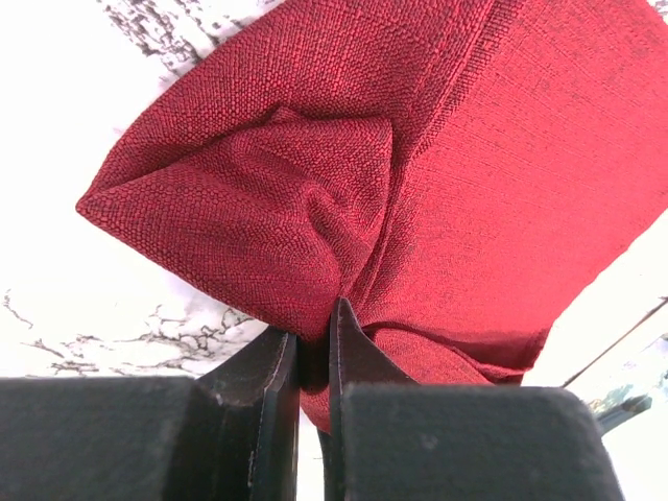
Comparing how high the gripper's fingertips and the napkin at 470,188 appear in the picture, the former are lower.
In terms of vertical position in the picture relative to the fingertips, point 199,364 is further down.
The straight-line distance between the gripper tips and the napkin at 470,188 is 75 millimetres.
